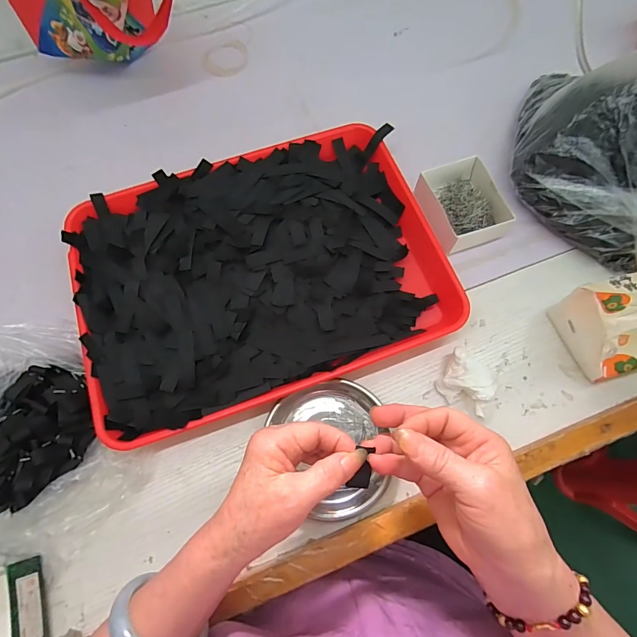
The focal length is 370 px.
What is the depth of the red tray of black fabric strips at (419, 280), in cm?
43.6
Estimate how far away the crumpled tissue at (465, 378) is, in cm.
39.5
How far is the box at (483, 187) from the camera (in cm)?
46.4
